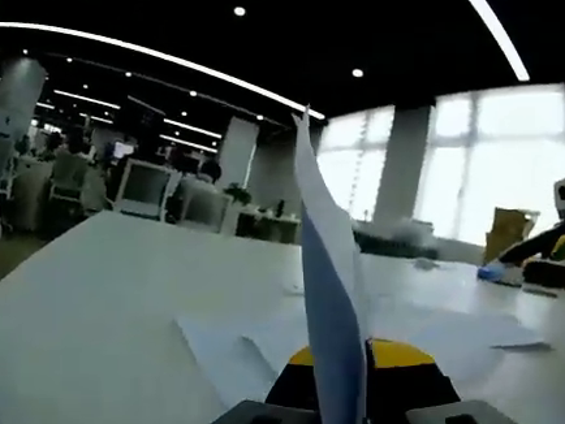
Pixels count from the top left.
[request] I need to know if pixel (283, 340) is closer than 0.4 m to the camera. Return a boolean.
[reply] True
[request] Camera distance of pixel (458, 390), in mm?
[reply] 186 mm.
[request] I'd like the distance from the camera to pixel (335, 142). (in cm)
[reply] 468.6 cm.
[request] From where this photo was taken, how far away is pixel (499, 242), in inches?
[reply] 51.9 in.
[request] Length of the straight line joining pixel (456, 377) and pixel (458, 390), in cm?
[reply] 2.9 cm.
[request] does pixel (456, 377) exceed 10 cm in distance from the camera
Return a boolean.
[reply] True
